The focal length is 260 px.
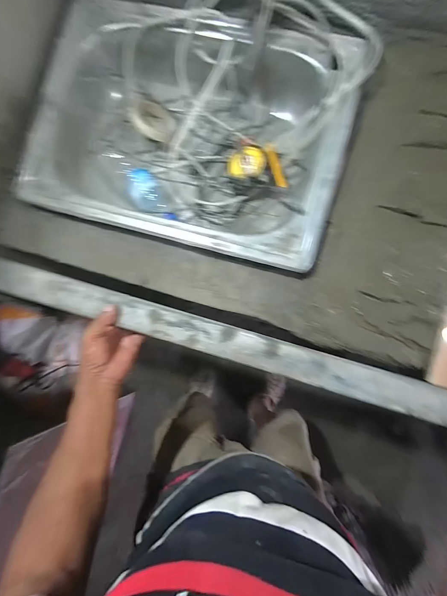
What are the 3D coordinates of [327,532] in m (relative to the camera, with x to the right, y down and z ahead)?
(0.115, 0.259, 0.291)

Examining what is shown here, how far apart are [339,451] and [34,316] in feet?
5.015

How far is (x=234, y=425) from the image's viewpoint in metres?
1.290

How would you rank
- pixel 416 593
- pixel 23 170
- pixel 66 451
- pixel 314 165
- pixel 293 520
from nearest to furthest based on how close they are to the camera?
pixel 293 520
pixel 66 451
pixel 314 165
pixel 23 170
pixel 416 593

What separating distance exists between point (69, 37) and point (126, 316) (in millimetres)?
510

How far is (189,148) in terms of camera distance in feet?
1.882

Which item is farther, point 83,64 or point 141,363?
point 141,363

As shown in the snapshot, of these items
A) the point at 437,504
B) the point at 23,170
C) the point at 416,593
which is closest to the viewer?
the point at 23,170

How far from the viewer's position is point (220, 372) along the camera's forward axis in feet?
4.377

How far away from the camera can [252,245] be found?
16.90 inches

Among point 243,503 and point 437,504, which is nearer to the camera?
point 243,503

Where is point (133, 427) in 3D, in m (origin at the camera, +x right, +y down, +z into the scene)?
(-0.475, 0.683, 1.400)

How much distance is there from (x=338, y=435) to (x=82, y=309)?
128.4 cm

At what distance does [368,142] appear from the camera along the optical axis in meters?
0.435

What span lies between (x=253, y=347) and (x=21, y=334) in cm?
122.4

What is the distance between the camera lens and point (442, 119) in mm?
427

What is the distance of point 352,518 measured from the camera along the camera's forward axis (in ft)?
4.112

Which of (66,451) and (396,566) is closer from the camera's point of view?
(66,451)

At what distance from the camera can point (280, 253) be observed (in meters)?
0.417

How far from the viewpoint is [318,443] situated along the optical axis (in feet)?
4.217

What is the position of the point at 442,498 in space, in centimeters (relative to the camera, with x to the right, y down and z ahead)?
(88.4, 80.7, 105.6)

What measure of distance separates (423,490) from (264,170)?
4.725 ft

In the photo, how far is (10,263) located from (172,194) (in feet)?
1.073
